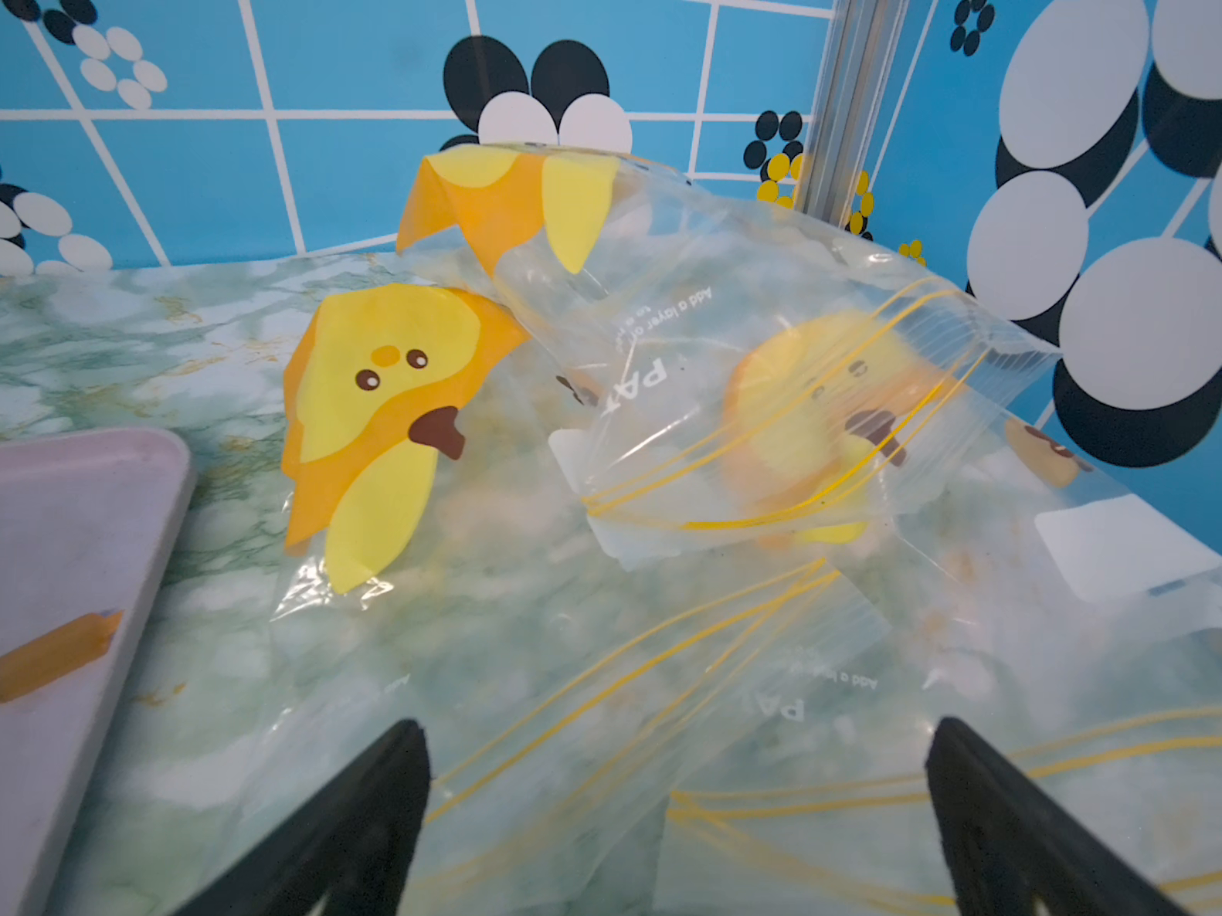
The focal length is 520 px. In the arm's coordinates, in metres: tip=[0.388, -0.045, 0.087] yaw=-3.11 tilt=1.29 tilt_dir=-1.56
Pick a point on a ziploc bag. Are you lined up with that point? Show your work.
Ziploc bag: at (1188, 741)
Spot straight below the gripper: (645, 851)
Offset right in the image ≈ 0.187 m
Offset up in the image ≈ 0.034 m
Image right, in the arm's axes = (cos(yaw), sin(yaw)) = (cos(-3.11), sin(-3.11)) = (-1.000, -0.032)
Image up, in the arm's axes = (-sin(yaw), cos(yaw)) = (0.032, -1.000)
Move = offset right × image right + offset up × image up = 0.187 × (-1.000, -0.032) + 0.034 × (0.032, -1.000) = (-0.186, -0.040) m
New position = tip + move = (0.388, -0.045) + (-0.186, -0.040) = (0.202, -0.085) m
Length of the move = √((-0.186)² + (-0.040)²) = 0.190 m
Lined up (within 0.02 m)? 0.190 ≥ 0.02, so no
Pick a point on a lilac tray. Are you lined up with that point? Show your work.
Lilac tray: at (102, 510)
Spot straight below the gripper: (645, 851)
Offset right in the image ≈ -0.210 m
Offset up in the image ≈ 0.093 m
Image right, in the arm's axes = (cos(yaw), sin(yaw)) = (cos(-3.11), sin(-3.11)) = (-1.000, -0.032)
Image up, in the arm's axes = (-sin(yaw), cos(yaw)) = (0.032, -1.000)
Move = offset right × image right + offset up × image up = -0.210 × (-1.000, -0.032) + 0.093 × (0.032, -1.000) = (0.213, -0.086) m
New position = tip + move = (0.388, -0.045) + (0.213, -0.086) = (0.601, -0.131) m
Length of the move = √(0.213² + (-0.086)²) = 0.230 m
Lined up (within 0.02 m)? 0.230 ≥ 0.02, so no
